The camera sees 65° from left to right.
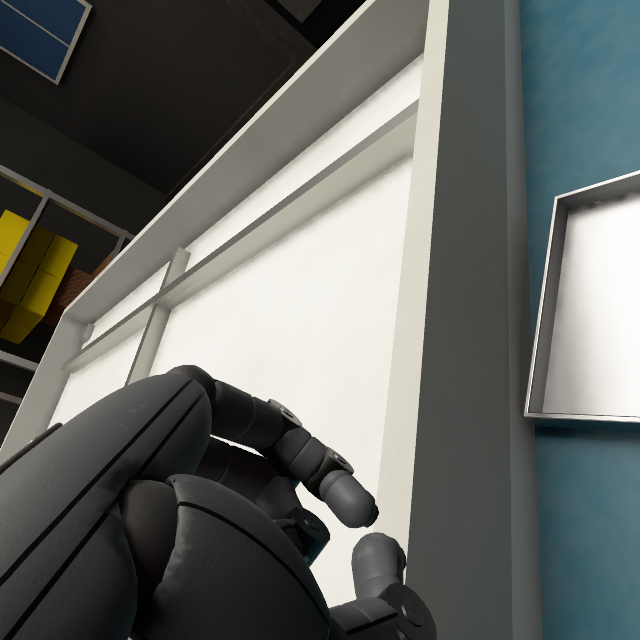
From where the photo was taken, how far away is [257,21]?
376.7 cm

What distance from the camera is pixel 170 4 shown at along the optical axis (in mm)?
4125

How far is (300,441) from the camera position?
0.148 m

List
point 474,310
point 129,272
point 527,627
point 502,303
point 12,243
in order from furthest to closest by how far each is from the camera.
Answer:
point 12,243, point 129,272, point 502,303, point 474,310, point 527,627

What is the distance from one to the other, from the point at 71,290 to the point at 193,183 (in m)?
3.224

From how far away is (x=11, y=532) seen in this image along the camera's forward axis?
0.060m

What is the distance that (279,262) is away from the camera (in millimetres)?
1031

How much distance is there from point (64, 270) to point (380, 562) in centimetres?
444.1

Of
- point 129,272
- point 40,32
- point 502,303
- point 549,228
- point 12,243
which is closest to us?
point 502,303

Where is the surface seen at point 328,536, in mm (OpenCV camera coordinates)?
(2, 56, 129)

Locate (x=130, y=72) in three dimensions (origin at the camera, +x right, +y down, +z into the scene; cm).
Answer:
(-180.9, -236.2, 477.7)

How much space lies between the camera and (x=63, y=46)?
457.6 centimetres

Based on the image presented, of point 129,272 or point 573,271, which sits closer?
point 573,271

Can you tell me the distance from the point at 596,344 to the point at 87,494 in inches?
20.06

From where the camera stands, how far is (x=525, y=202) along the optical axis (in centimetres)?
63.6

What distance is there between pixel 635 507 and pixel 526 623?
5.10 inches

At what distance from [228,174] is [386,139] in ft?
2.044

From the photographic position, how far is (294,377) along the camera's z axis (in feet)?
2.624

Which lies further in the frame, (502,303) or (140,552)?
(502,303)

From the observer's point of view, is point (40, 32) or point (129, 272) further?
point (40, 32)

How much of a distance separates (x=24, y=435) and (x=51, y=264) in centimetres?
228.4

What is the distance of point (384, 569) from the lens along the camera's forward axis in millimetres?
117

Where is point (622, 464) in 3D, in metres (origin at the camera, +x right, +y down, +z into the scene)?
(0.258, 0.123, 0.427)
